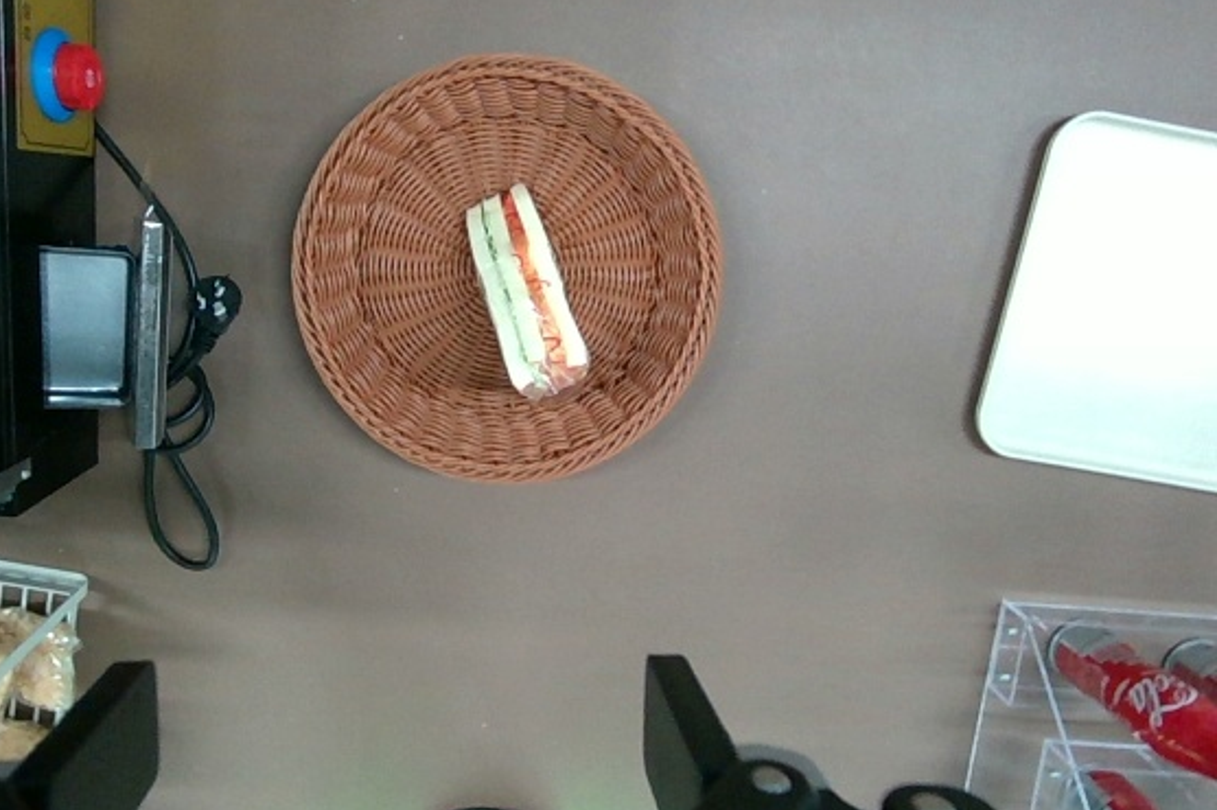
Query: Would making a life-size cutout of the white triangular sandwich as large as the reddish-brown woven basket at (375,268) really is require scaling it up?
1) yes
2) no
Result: 1
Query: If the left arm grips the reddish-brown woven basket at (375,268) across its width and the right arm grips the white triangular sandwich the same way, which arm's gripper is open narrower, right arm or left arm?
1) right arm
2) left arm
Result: 1
